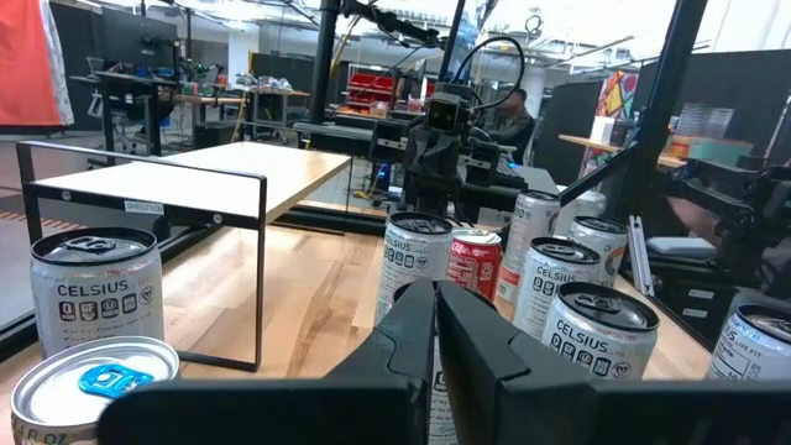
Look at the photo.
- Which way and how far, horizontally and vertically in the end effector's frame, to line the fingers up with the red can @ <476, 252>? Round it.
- To line the gripper up with the red can @ <476, 252> in its own frame, it should move 7 centimetres to the right and 11 centimetres down.
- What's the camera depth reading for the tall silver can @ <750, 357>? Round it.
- The z-distance from the camera to the tall silver can @ <750, 357> is 22 centimetres.
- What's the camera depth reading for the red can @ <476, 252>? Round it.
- The z-distance from the camera to the red can @ <476, 252> is 41 centimetres.
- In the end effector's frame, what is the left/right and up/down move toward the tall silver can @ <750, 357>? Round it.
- In the wrist camera view, aligning the jaws with the tall silver can @ <750, 357> takes a move of 19 centimetres to the right and 9 centimetres down.
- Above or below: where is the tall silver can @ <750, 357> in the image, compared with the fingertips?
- In the image, the tall silver can @ <750, 357> is below the fingertips.
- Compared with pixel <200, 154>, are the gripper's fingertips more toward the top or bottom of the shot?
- The gripper's fingertips are nearer the bottom of the shot than pixel <200, 154>.
